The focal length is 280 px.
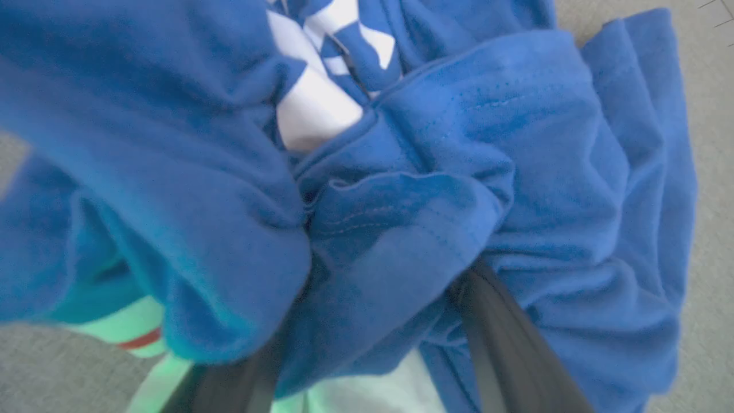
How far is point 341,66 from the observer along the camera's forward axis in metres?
0.10
